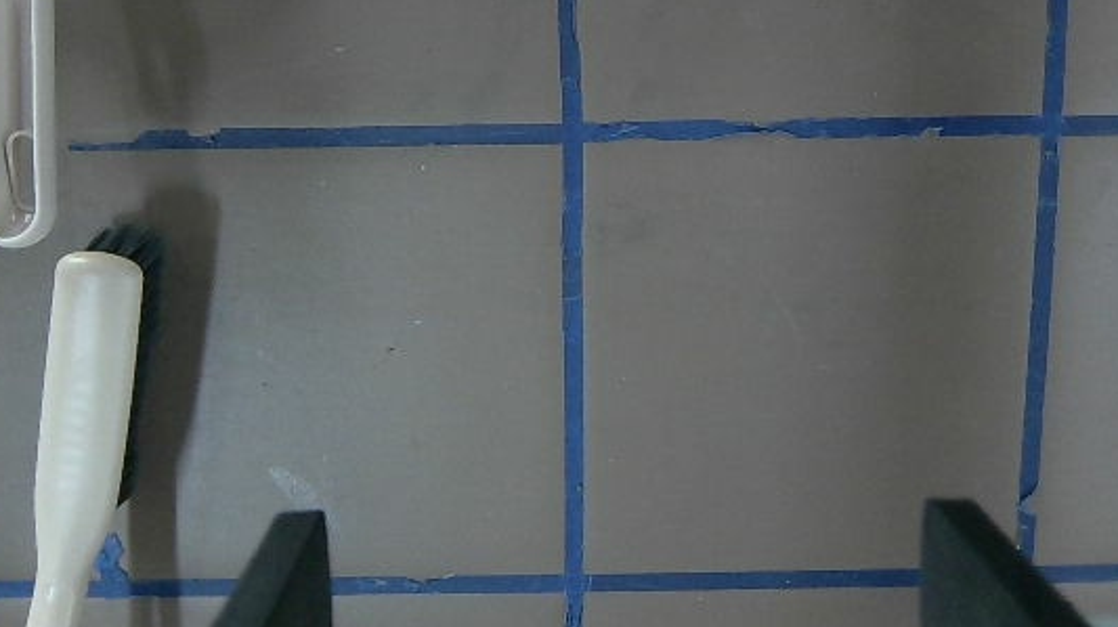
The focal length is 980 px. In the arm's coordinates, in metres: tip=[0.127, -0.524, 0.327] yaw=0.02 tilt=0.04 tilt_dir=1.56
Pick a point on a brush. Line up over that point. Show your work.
Brush: pixel (82, 449)
Going straight down, the gripper lands at: (571, 244)
Gap right in the picture ≈ -0.228 m
Gap up in the picture ≈ -0.082 m
Picture right, in the arm's axes = (cos(yaw), sin(yaw)) = (cos(0.02), sin(0.02)) = (1.000, 0.020)
Picture up, in the arm's axes = (-sin(yaw), cos(yaw)) = (-0.020, 1.000)
Move = gap right × picture right + gap up × picture up = -0.228 × (1.000, 0.020) + (-0.082) × (-0.020, 1.000) = (-0.226, -0.087) m
Goal = tip + move = (0.127, -0.524) + (-0.226, -0.087) = (-0.099, -0.611) m
Distance to move = √((-0.226)² + (-0.087)²) = 0.242 m
Already lined up (within 0.02 m)? 0.242 ≥ 0.02, so no
